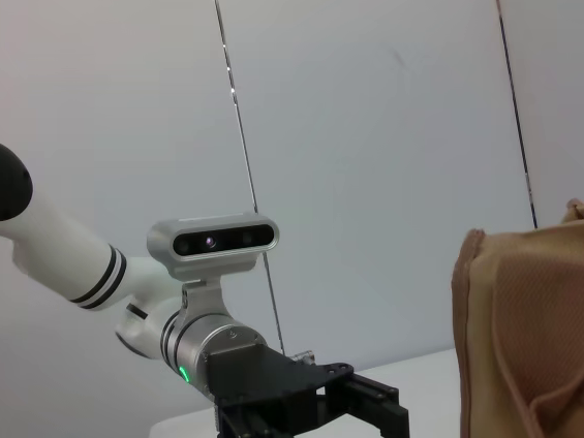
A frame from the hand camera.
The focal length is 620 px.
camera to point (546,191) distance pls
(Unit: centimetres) I'd estimate 89.5 cm.
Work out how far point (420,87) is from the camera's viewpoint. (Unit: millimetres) Somewhere near 879 mm.
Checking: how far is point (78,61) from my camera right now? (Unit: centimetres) Maybe 80.5 cm.
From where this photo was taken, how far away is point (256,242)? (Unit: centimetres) 45.1 cm or so.
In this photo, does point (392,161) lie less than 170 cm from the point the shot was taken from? Yep
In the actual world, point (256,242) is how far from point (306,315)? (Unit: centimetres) 42.5 cm or so.
